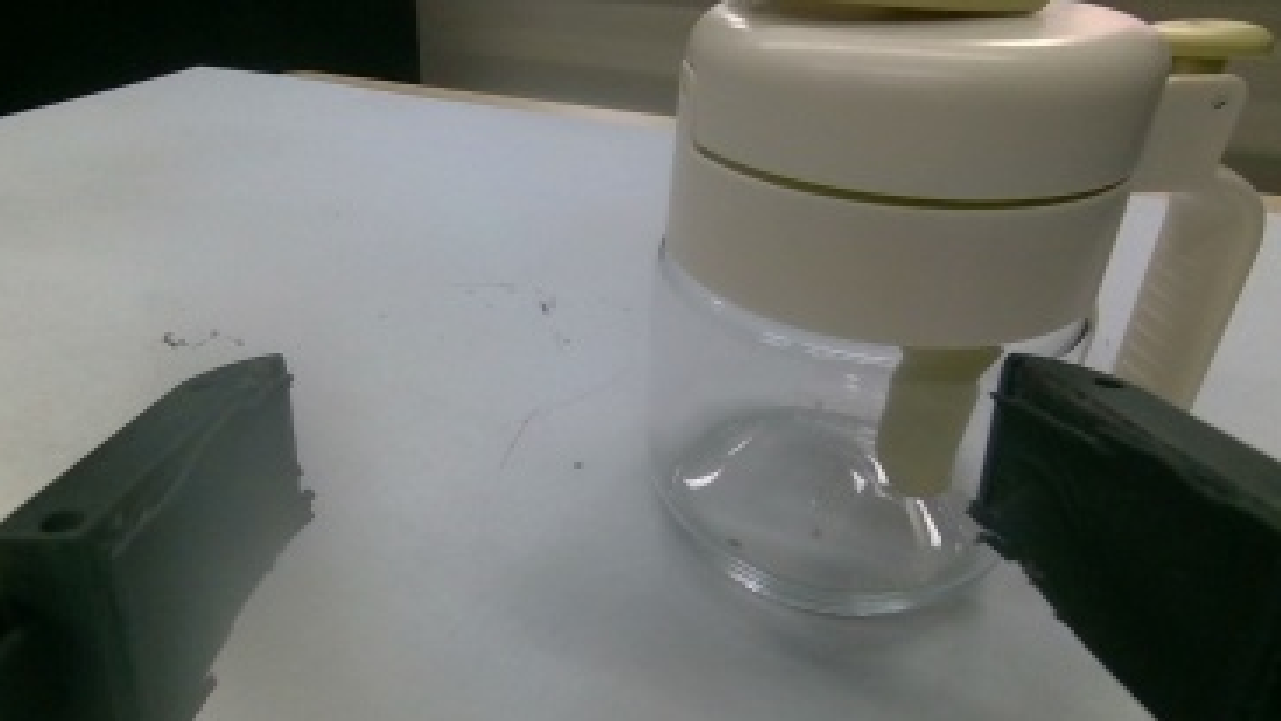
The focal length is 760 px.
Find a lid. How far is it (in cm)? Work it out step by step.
Pixel: (894, 75)
Edge pixels: (687, 50), (1157, 102)
Apparent size = √((1157 - 687)² + (102 - 50)²) = 473 px
Physical size ≈ 7.2 cm
Distance from the camera = focal length · physical size / apparent size = 760 · 7.2 / 473 = 11.6 cm
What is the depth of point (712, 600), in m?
0.167
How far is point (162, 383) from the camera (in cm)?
24.0
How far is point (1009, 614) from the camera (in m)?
0.161
